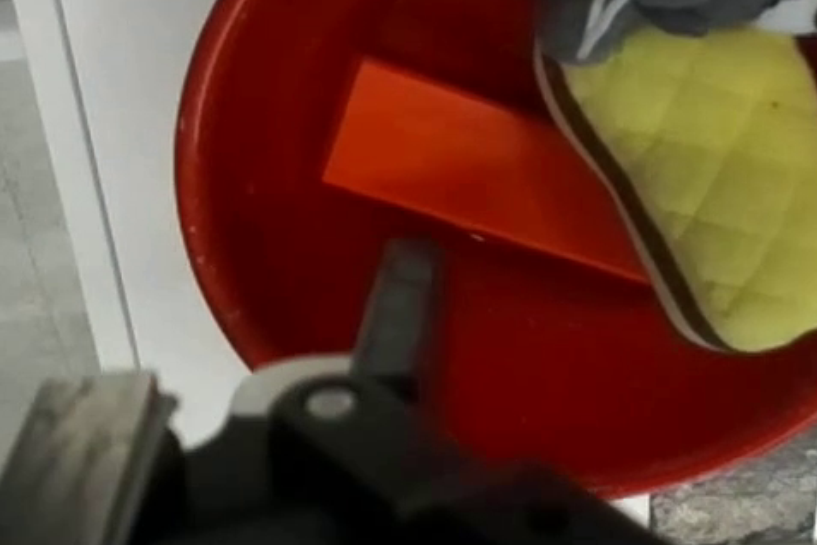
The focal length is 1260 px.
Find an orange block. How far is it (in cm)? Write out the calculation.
Position in the image: (451, 156)
Edge pixels: (482, 236), (522, 116)
Span in the image = √((522 − 482)² + (236 − 116)²) = 126 px
Actual span ≈ 2.8 cm
Distance = focal length × actual span ÷ span in the image = 1260 × 2.8 ÷ 126 = 28.0 cm
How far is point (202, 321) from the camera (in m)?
0.321
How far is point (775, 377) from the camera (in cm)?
27.8
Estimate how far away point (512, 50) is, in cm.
28.5
